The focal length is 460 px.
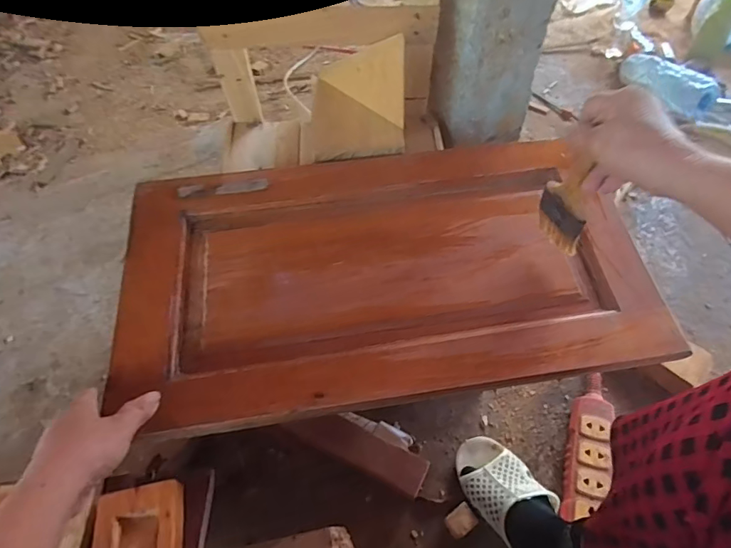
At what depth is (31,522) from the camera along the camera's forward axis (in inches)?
11.60

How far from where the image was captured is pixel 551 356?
0.46 metres

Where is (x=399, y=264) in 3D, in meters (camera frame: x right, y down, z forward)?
(0.043, -0.012, 0.550)

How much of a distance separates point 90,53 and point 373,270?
1.40 meters

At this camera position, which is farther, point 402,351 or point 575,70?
point 575,70

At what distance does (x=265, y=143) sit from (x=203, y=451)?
45.2 cm

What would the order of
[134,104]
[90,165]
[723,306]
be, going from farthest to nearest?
[134,104] > [90,165] > [723,306]

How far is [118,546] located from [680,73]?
4.519 feet

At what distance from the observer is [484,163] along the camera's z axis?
617 millimetres

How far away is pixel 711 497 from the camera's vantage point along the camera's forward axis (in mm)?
258

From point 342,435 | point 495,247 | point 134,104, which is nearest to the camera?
point 495,247

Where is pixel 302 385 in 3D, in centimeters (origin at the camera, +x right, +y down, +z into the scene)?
(-6.2, 11.2, 46.7)

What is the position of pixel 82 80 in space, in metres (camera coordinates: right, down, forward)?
(-0.786, -0.542, 1.359)

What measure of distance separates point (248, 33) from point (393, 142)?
235mm

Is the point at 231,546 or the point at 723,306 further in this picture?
the point at 723,306

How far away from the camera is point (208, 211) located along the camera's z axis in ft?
1.96

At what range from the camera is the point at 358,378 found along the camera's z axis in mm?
461

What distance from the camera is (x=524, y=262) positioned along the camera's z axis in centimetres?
53.6

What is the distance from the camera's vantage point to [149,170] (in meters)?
1.07

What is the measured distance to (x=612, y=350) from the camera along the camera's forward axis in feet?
1.53

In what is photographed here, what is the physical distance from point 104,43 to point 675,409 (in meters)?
1.76

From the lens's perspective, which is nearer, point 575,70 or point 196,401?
point 196,401

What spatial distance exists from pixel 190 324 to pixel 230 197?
0.18 metres
